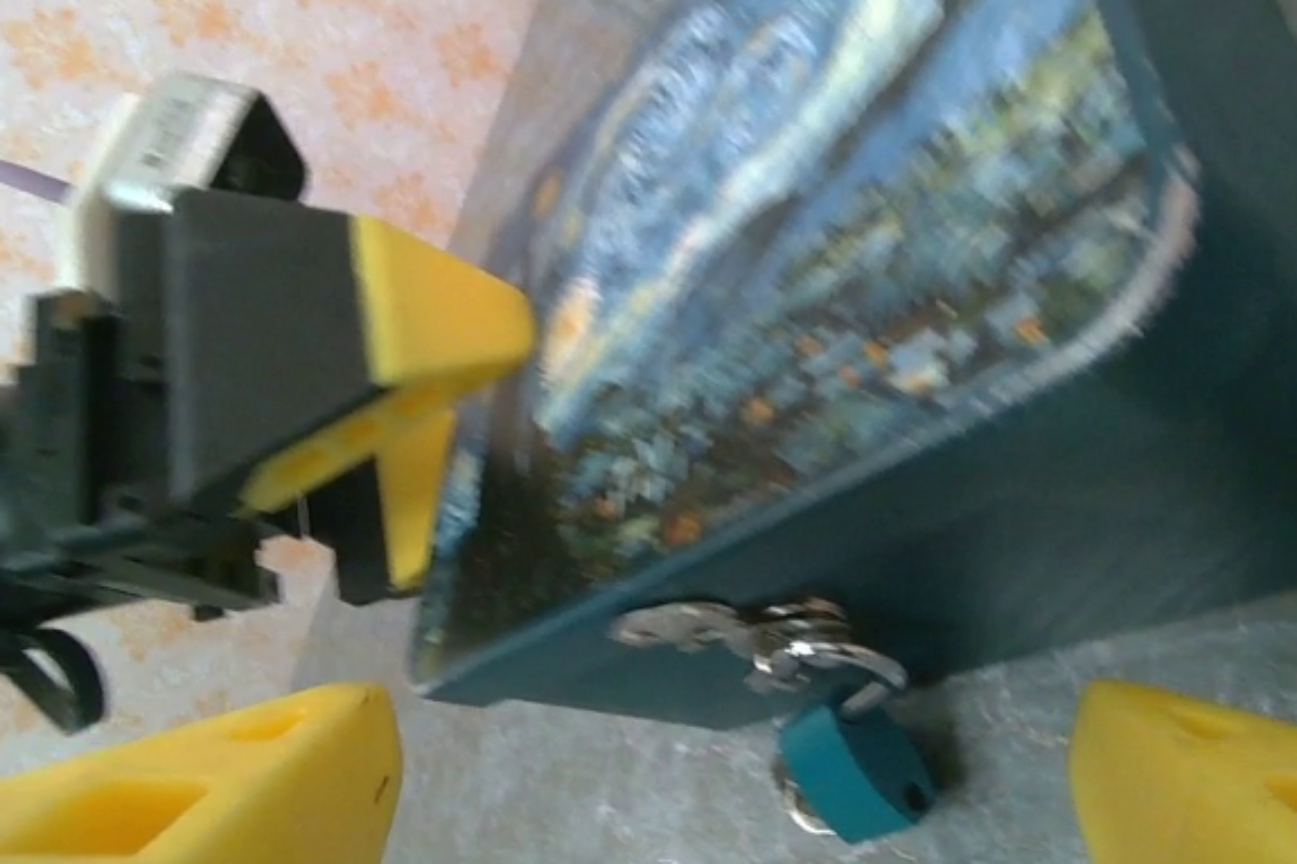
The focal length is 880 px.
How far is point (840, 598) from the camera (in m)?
0.123
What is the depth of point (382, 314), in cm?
15.7
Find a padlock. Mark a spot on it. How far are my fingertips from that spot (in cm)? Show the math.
Where the fingertips would meet: at (734, 723), depth ≈ 9.3 cm
Padlock: at (853, 765), depth ≈ 14.5 cm
Ahead = object depth − fingertip depth = 14.5 − 9.3 = 5.2 cm
Right of the fingertips ≈ 2.0 cm
Down from the fingertips ≈ 2.7 cm
Distance = √(ahead² + right² + down²) = √(5.2² + 2.0² + 2.7²) = 6.2 cm
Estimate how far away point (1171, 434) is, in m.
0.082
